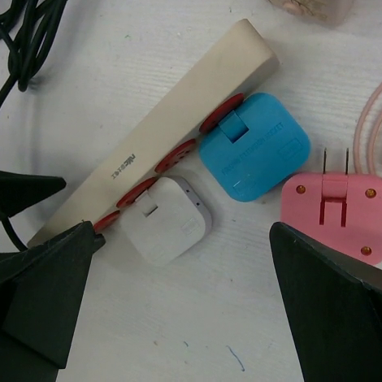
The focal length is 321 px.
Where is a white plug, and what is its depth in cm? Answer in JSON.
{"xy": [166, 219], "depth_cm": 25.1}
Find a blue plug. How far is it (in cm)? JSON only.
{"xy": [255, 148], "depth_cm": 21.2}
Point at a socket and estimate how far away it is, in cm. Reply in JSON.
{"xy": [162, 126], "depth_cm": 20.8}
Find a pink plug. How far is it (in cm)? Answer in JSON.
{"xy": [334, 213], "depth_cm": 19.9}
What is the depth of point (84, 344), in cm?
33.0
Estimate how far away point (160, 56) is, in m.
0.251
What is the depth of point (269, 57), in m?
0.180
